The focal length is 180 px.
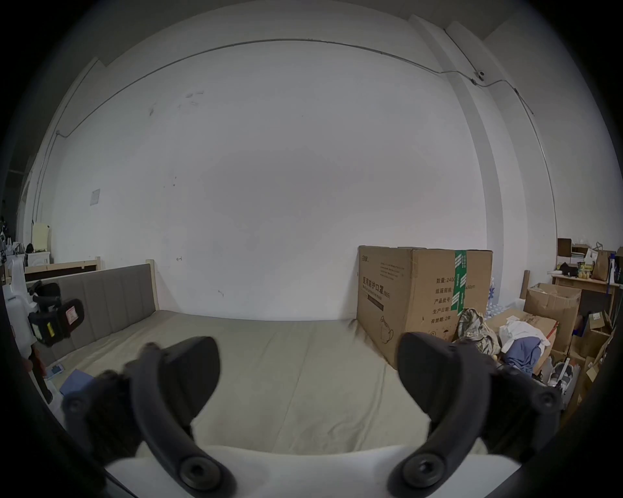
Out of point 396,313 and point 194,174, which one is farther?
point 194,174

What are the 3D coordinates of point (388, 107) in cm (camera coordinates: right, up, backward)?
(64.9, 120.9, -117.0)

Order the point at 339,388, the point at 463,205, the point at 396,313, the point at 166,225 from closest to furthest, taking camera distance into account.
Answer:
the point at 339,388, the point at 396,313, the point at 166,225, the point at 463,205

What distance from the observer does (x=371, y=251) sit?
3.258 ft

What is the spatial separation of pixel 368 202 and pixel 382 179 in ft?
0.698

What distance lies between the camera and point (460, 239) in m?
1.264

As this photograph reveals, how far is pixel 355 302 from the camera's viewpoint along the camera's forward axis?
1.210 metres

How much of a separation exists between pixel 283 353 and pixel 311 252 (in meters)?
0.633

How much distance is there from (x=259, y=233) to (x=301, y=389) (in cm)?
90.6

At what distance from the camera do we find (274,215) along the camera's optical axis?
3.766ft

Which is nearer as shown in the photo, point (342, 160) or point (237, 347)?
point (237, 347)

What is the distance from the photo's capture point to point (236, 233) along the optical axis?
1134 millimetres

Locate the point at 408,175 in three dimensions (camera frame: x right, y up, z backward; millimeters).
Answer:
(733, 558, -1201)

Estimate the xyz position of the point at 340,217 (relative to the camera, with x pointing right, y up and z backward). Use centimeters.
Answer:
(18.8, 20.8, -117.9)

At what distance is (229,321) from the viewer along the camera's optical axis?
106.5 cm

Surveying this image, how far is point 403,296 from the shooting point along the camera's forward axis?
633 mm

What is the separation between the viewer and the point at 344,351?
781mm

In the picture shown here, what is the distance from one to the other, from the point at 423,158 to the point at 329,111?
83.9 centimetres

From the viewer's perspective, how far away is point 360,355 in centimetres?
73.5

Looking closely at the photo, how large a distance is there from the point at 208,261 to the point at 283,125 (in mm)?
1096

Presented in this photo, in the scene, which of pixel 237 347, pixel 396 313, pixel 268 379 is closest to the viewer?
pixel 268 379

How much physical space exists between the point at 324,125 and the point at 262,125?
44.7cm

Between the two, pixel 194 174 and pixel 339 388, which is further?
pixel 194 174
